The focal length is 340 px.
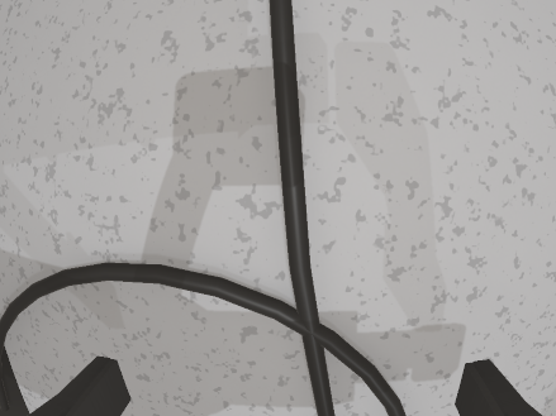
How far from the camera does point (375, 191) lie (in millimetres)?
91

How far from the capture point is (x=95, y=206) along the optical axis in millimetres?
102

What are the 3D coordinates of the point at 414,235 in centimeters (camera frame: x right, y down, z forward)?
(3.9, 0.8, 9.2)

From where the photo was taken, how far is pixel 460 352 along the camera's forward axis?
0.097 m

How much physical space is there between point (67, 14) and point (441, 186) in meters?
0.134

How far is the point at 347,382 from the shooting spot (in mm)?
103

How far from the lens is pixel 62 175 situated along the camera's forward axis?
0.333 feet

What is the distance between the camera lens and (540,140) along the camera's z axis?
0.082m

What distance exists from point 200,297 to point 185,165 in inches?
1.60

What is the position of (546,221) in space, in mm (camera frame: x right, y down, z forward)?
(85, 3, 86)

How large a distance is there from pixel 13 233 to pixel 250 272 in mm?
98

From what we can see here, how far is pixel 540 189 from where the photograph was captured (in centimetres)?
8.5

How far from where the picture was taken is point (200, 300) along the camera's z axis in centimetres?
10.3

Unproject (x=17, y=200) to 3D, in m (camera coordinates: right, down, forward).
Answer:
(-0.100, -0.005, 0.106)

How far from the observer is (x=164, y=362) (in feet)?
0.359
